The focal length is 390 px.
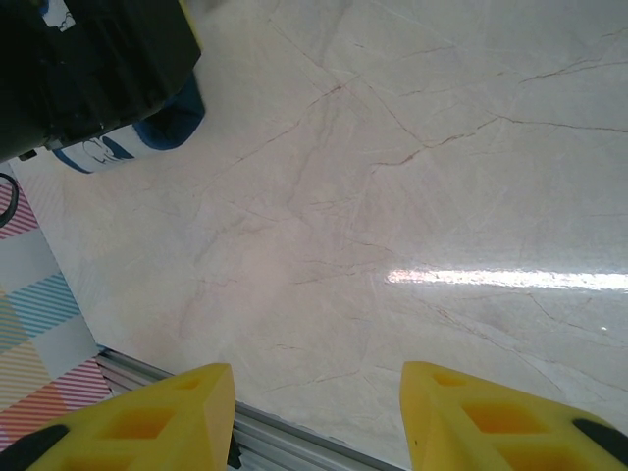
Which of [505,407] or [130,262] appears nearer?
[505,407]

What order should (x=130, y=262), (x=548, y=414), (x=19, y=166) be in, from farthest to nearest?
(x=19, y=166) > (x=130, y=262) > (x=548, y=414)

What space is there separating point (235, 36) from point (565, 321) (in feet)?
0.79

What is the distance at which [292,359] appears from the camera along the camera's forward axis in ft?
1.09

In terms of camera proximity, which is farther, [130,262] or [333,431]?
[130,262]

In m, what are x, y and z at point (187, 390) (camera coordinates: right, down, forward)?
(-0.024, 0.030, 0.076)

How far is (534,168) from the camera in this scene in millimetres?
165

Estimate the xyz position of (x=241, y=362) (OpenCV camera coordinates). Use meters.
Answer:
(-0.068, 0.126, 0.387)

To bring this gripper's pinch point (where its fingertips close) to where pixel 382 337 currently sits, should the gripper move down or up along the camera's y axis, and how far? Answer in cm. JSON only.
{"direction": "down", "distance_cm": 3.2}

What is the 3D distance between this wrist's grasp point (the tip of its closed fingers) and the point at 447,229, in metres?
0.14

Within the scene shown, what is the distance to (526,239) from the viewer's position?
17.9 centimetres

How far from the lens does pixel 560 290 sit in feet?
0.58

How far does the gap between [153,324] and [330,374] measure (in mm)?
283

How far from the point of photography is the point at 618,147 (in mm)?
146

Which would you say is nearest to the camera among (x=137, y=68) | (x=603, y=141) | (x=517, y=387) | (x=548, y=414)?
(x=548, y=414)

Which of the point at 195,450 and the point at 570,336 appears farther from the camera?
the point at 570,336

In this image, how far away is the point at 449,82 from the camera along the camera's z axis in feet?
0.57

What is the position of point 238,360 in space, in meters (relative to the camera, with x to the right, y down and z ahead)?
(-0.072, 0.126, 0.391)

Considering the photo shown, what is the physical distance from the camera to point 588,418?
6.3 centimetres

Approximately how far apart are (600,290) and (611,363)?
38 millimetres

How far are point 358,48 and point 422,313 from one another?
0.498ft

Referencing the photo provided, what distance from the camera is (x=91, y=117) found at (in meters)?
0.17

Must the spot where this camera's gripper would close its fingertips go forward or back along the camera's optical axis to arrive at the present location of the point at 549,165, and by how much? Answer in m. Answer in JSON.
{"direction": "forward", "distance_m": 0.069}

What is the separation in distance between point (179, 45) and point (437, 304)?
195 mm

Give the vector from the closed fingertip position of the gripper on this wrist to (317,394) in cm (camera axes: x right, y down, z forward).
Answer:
(0.5, 10.0, 23.7)

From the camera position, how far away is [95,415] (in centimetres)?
6.7
